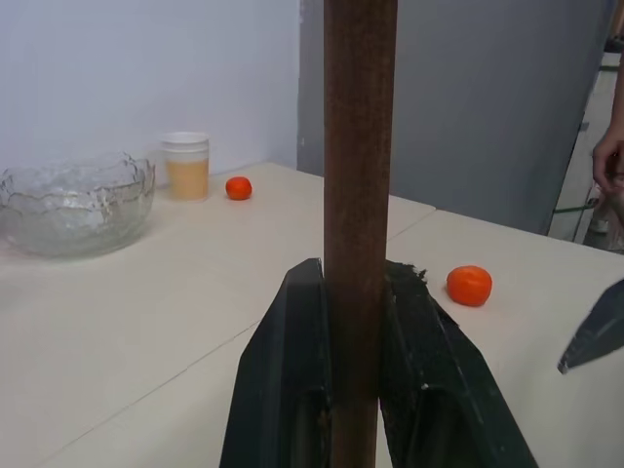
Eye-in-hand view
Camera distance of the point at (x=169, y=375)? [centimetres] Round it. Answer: 28
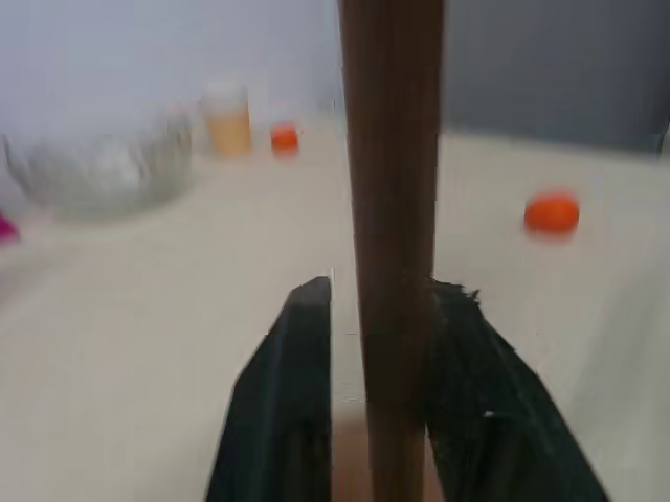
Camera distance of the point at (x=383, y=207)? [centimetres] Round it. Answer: 6
